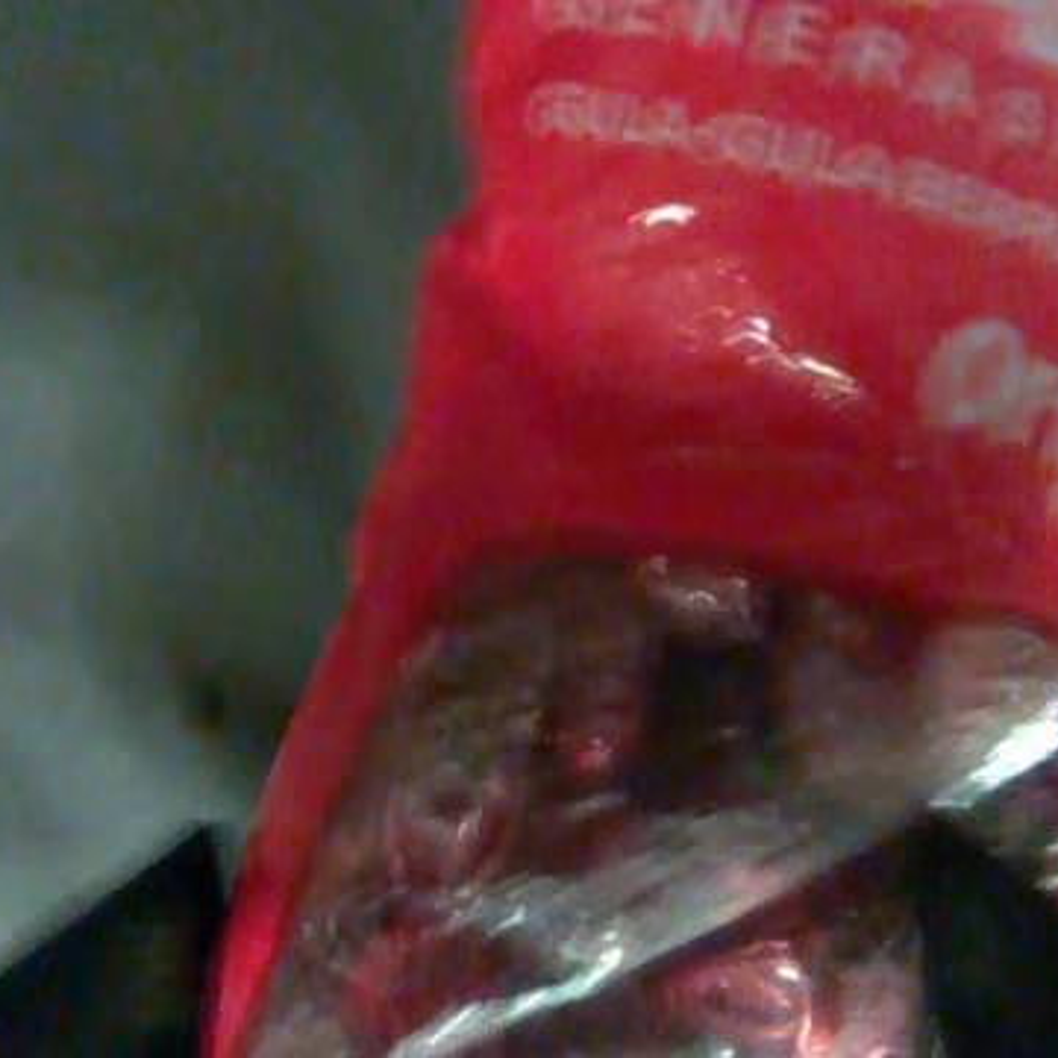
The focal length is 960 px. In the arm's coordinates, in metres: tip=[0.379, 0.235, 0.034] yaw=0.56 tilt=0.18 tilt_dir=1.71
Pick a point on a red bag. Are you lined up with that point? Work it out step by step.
Red bag: pixel (950, 459)
Where the gripper would land: (568, 868)
Gap right in the picture ≈ 0.032 m
Gap up in the picture ≈ 0.043 m
Picture right, in the arm's axes = (cos(yaw), sin(yaw)) = (cos(0.56), sin(0.56)) = (0.847, 0.531)
Picture up, in the arm's axes = (-sin(yaw), cos(yaw)) = (-0.531, 0.847)
Move = gap right × picture right + gap up × picture up = 0.032 × (0.847, 0.531) + 0.043 × (-0.531, 0.847) = (0.004, 0.053) m
Target = tip + move = (0.379, 0.235) + (0.004, 0.053) = (0.383, 0.288) m
Length of the move = √(0.004² + 0.053²) = 0.053 m
Lined up (within 0.02 m)? 0.053 ≥ 0.02, so no
